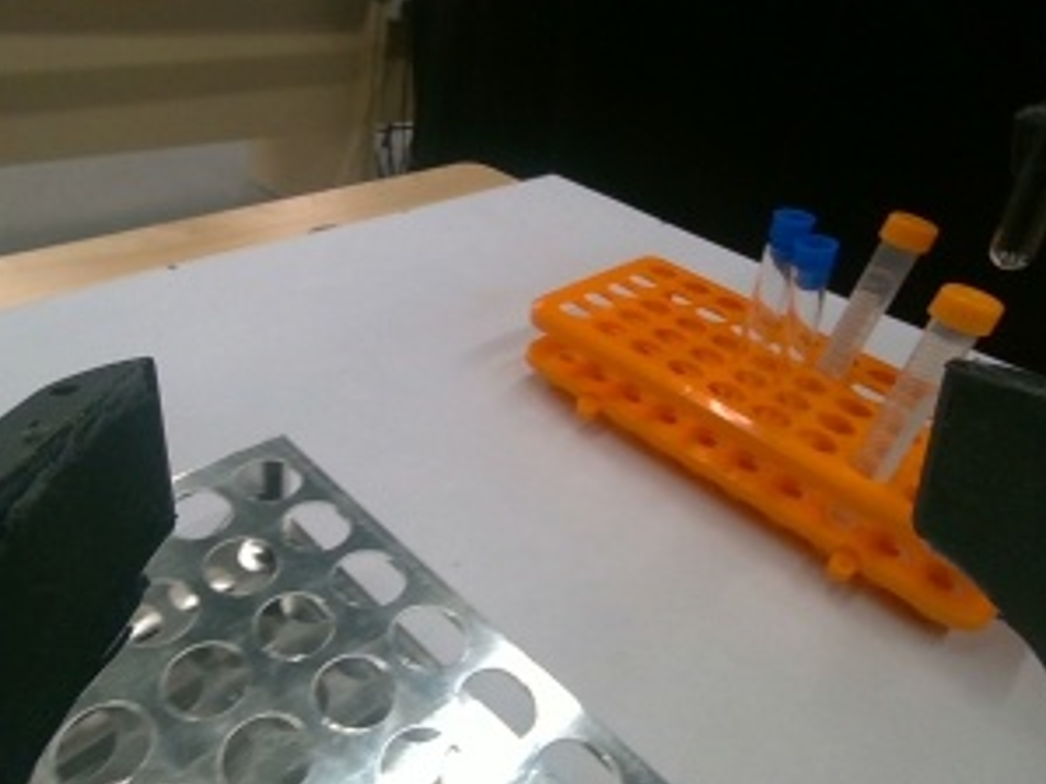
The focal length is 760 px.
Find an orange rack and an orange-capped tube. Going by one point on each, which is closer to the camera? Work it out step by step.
Orange rack: pixel (753, 418), depth ≈ 33.6 cm
Orange-capped tube: pixel (963, 309), depth ≈ 26.9 cm
Comparison: 26.9 < 33.6
Closer: orange-capped tube
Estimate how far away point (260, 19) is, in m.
1.625
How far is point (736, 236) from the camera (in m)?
1.271
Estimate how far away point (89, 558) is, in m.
0.069
